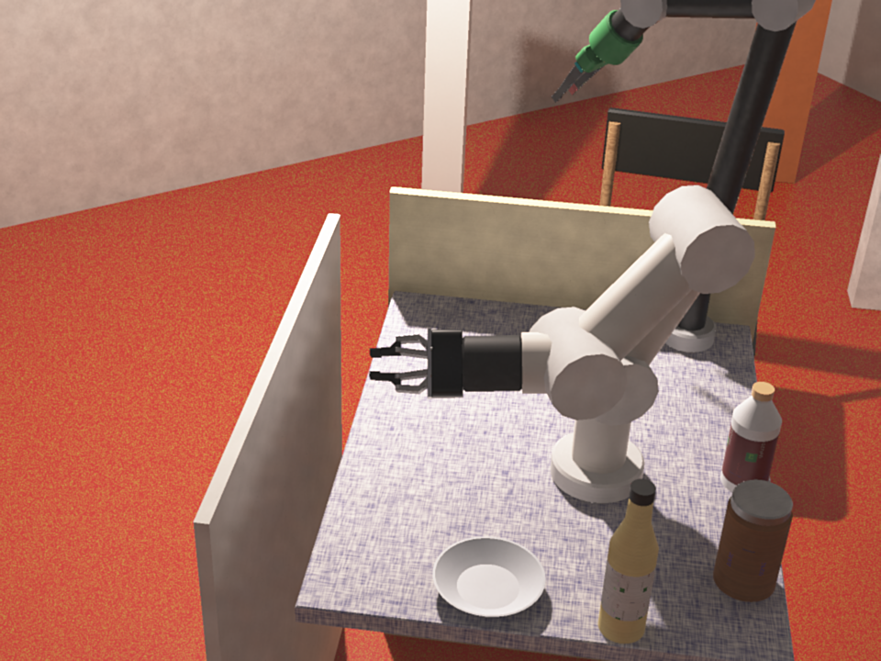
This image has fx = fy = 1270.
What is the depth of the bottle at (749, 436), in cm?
177.3
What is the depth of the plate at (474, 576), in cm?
165.9
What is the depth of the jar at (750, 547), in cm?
168.6
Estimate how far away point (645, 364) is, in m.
1.725
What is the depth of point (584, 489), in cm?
181.3
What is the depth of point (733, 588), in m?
1.660
